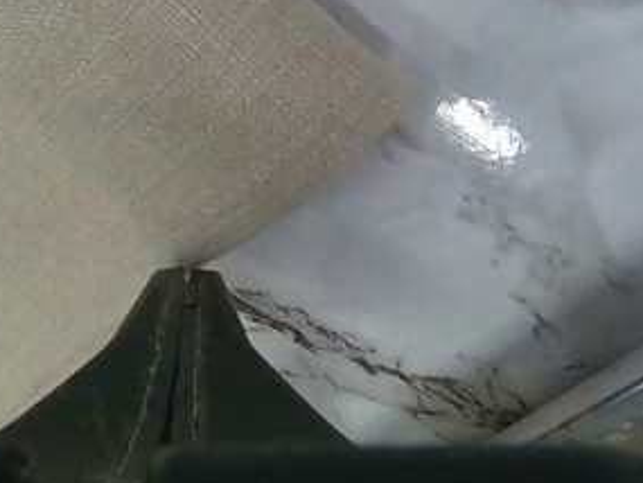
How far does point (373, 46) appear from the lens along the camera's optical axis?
0.13 meters

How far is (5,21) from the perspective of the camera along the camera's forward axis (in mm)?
136

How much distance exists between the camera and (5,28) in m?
0.14

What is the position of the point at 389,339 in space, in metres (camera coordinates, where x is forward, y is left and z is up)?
(0.172, -0.012, -0.018)

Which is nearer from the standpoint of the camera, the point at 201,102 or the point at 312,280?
the point at 201,102

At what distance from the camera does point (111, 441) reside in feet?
0.26

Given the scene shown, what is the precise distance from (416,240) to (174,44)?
2.12 inches

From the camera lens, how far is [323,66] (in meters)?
0.14

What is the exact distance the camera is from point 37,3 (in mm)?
134

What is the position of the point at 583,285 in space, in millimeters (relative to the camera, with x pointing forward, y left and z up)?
(158, -44, -7)

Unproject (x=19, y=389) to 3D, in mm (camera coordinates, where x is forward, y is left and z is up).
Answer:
(197, 68, -33)

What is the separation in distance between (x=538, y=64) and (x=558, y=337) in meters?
0.06

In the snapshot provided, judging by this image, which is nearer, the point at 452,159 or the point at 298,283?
the point at 452,159

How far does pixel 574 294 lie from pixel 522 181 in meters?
0.03

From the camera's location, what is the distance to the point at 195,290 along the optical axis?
133 millimetres

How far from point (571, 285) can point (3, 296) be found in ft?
0.36

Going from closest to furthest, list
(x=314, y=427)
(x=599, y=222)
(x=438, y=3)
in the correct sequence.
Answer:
1. (x=314, y=427)
2. (x=438, y=3)
3. (x=599, y=222)

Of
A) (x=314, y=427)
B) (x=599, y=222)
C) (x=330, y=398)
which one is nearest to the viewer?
(x=314, y=427)

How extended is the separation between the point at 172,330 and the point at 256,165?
4.5 cm

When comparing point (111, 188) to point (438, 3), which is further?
point (111, 188)

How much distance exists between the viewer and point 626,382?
6.47 inches

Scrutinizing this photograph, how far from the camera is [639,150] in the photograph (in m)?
0.14

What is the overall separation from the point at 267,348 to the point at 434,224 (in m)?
0.04
